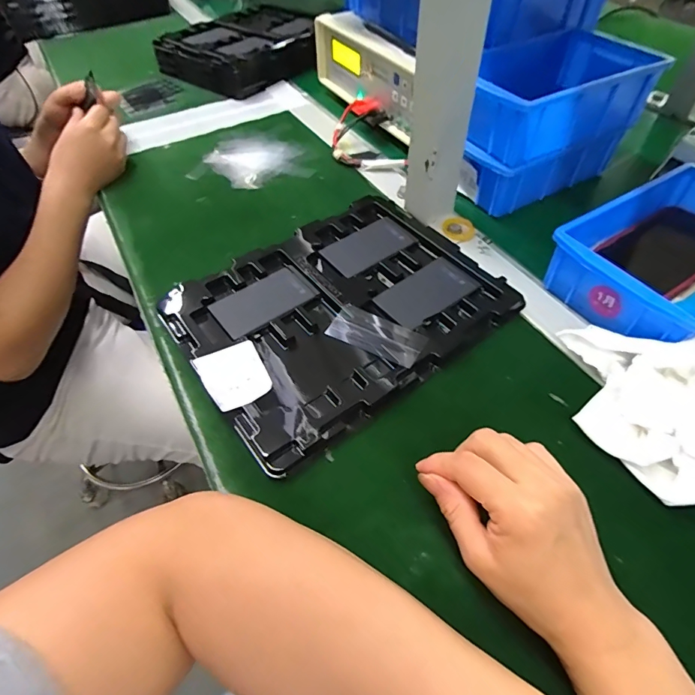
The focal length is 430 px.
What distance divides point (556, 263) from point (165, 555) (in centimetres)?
38.2

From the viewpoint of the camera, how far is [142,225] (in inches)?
19.25

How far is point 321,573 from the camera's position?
0.754ft

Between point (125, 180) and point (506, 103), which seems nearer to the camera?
point (506, 103)

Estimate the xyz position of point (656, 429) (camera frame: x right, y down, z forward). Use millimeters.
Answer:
(217, 58, 304)

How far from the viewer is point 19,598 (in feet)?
0.654

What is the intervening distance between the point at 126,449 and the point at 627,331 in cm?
65.5

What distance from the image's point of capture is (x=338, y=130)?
0.576 meters

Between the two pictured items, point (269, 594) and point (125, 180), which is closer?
point (269, 594)

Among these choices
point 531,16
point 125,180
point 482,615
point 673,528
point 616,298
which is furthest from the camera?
point 125,180

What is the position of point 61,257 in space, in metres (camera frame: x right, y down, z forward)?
(-0.326, -0.102, 0.491)

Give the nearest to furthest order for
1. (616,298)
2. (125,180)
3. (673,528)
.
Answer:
(673,528) → (616,298) → (125,180)

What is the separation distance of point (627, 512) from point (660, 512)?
19mm

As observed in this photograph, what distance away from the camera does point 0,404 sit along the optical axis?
0.600 m

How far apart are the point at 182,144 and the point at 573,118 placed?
506 millimetres

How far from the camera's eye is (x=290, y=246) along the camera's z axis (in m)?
0.458

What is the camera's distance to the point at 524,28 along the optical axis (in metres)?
0.479

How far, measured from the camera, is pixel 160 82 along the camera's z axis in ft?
2.360

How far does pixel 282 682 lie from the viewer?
0.639 feet

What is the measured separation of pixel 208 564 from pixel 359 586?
79mm

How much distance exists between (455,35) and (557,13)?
0.231 meters

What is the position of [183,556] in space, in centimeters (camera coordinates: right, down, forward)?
(-8.4, 10.7, 22.0)

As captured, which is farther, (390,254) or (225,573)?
(390,254)
